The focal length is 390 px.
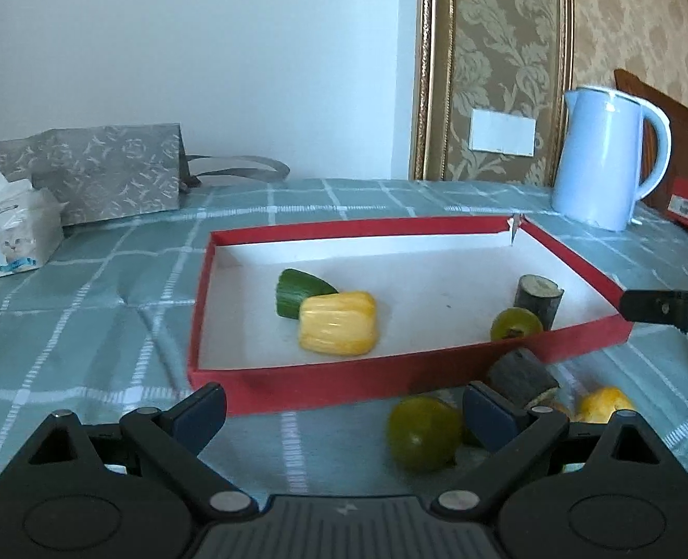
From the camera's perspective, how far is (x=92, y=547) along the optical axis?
3.9 cm

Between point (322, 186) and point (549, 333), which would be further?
point (322, 186)

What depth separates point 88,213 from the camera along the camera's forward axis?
0.427m

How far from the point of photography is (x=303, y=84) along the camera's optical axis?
727 mm

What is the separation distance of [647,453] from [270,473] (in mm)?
151

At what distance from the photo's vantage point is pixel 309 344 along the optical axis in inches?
9.23

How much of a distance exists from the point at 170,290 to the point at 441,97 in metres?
0.636

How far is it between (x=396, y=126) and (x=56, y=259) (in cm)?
69.1

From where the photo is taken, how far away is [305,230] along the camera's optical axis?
357 mm

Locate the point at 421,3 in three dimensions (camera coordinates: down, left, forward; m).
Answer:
(-0.535, -0.147, 0.606)

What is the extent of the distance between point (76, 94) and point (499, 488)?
913 mm

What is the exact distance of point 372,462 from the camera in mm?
170

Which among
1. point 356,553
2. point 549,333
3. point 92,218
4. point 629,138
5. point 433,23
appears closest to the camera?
point 356,553

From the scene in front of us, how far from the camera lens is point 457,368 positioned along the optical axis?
0.668 ft

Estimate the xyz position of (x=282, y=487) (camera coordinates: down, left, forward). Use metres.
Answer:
(0.092, 0.028, 0.154)

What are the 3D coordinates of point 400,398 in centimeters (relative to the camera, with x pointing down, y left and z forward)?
(6.6, -3.2, 20.9)

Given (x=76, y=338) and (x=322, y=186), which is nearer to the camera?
(x=76, y=338)

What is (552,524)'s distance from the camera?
47 millimetres

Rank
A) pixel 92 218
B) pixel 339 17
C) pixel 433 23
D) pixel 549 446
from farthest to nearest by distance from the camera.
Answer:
1. pixel 339 17
2. pixel 433 23
3. pixel 92 218
4. pixel 549 446

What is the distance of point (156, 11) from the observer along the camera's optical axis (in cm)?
58.1

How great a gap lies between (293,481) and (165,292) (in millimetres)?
209

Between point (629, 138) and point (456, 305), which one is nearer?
point (456, 305)

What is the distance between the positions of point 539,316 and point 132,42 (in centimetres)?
83.7
